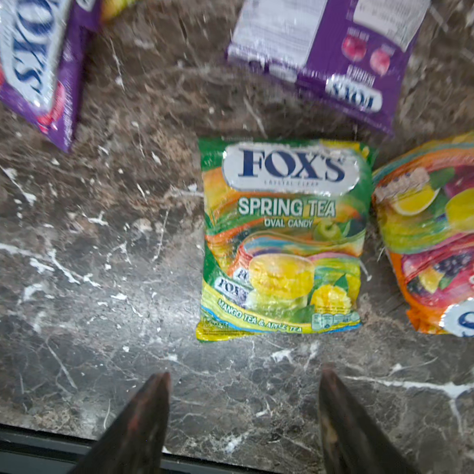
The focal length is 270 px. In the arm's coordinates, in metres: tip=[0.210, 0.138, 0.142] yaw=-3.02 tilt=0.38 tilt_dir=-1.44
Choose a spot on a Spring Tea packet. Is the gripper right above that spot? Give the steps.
Spring Tea packet: pixel (286, 193)
Going straight down, the gripper lands at: (241, 295)
Error right in the image ~ 0.032 m
Error up in the image ~ 0.069 m
Image right, in the arm's axes = (cos(yaw), sin(yaw)) = (cos(-3.02), sin(-3.02)) = (-0.993, -0.121)
Image up, in the arm's axes = (-sin(yaw), cos(yaw)) = (0.121, -0.993)
Move = error right * image right + error up * image up = 0.032 * (-0.993, -0.121) + 0.069 * (0.121, -0.993) = (-0.023, -0.072) m
Target = tip + move = (0.210, 0.138) + (-0.023, -0.072) = (0.187, 0.066) m
Distance to move = sqrt((-0.023)**2 + (-0.072)**2) = 0.076 m
Lined up (within 0.02 m)? 0.076 >= 0.02, so no
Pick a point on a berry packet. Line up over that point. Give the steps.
Berry packet: pixel (334, 48)
Going straight down, the gripper lands at: (241, 295)
Error right in the image ~ 0.065 m
Error up in the image ~ 0.161 m
Image right, in the arm's axes = (cos(yaw), sin(yaw)) = (cos(-3.02), sin(-3.02)) = (-0.993, -0.121)
Image up, in the arm's axes = (-sin(yaw), cos(yaw)) = (0.121, -0.993)
Move = error right * image right + error up * image up = 0.065 * (-0.993, -0.121) + 0.161 * (0.121, -0.993) = (-0.045, -0.168) m
Target = tip + move = (0.210, 0.138) + (-0.045, -0.168) = (0.165, -0.030) m
Distance to move = sqrt((-0.045)**2 + (-0.168)**2) = 0.174 m
Lined up already (within 0.02 m)? 0.174 >= 0.02, so no
